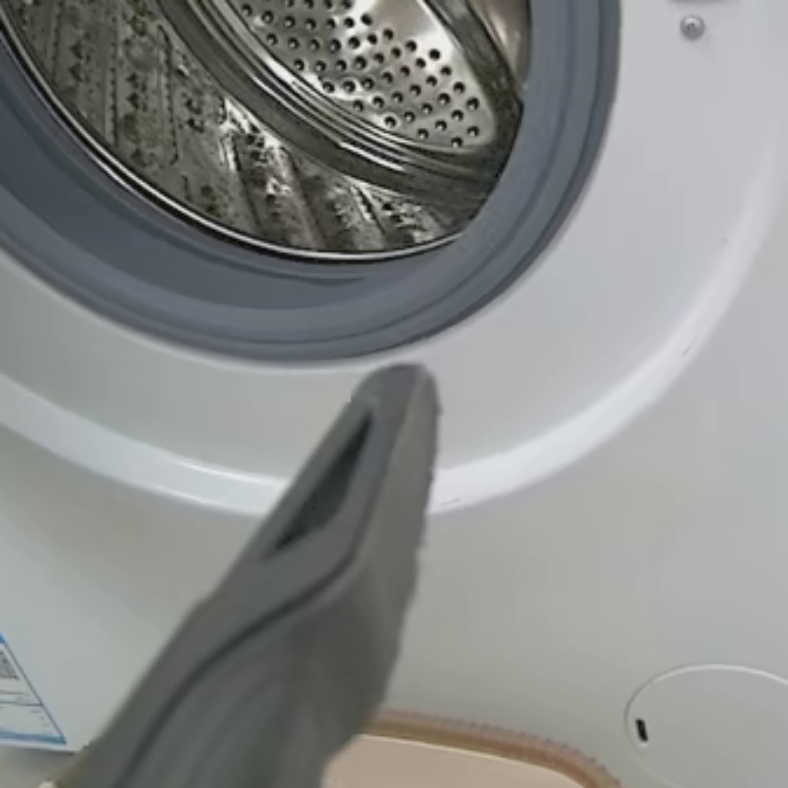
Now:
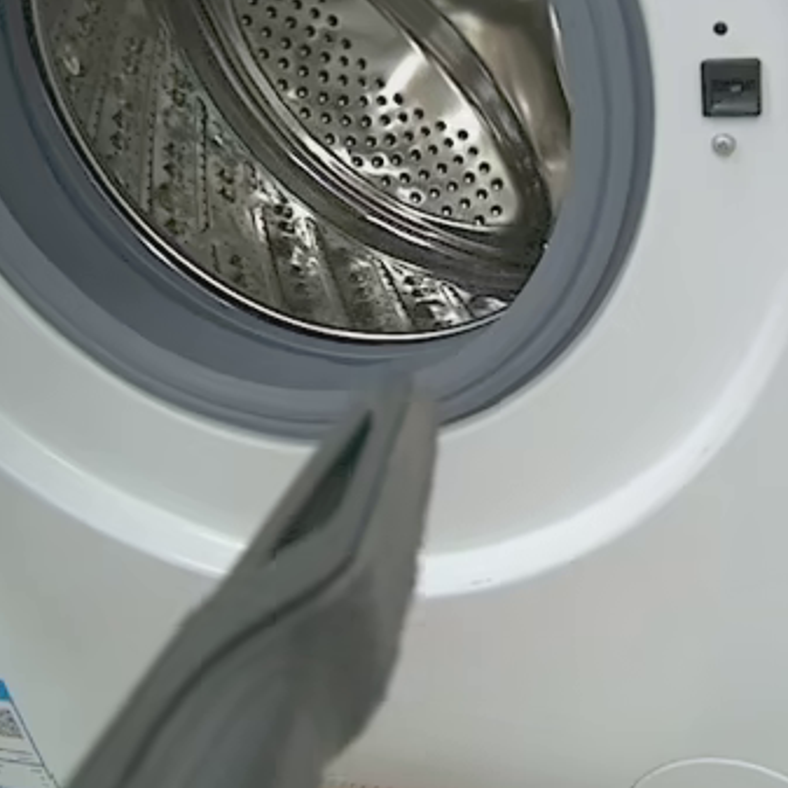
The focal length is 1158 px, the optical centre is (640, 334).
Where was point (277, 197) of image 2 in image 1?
[247, 127]
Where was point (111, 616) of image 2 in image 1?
[99, 551]
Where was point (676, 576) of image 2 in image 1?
[665, 483]
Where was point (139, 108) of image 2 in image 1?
[98, 39]
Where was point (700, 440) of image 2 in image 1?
[682, 342]
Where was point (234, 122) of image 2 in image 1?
[199, 51]
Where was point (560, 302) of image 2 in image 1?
[530, 204]
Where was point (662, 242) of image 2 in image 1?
[633, 136]
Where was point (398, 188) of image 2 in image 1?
[371, 113]
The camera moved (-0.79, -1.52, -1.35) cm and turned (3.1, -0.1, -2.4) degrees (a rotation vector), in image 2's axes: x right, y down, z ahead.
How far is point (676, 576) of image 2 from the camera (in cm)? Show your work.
In image 1: (665, 483)
Lens distortion: small
Without the rotation = (665, 483) rotated by (-3.1, 0.1, 2.4) degrees = (660, 548)
Shift in y = 548 - 576 = -28 px
Pixels from centre = 548 - 334 = 214 px
Depth = (focal length × move down - pixels from centre × move ahead) / shift = (1158 × (-1.52) - 214 × (-1.35)) / (-28) = (-1760.16 - (-288.9)) / (-28) = -1471.26 / (-28) = 52.5 cm
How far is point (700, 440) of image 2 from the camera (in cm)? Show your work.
In image 1: (682, 342)
Lens distortion: small
Without the rotation = (682, 342) rotated by (-3.1, 0.1, 2.4) degrees = (682, 407)
Shift in y = 407 - 440 = -33 px
Pixels from centre = 407 - 334 = 73 px
Depth = (focal length × move down - pixels from centre × move ahead) / shift = (1158 × (-1.52) - 73 × (-1.35)) / (-33) = (-1760.16 - (-98.55)) / (-33) = -1661.61 / (-33) = 50.4 cm
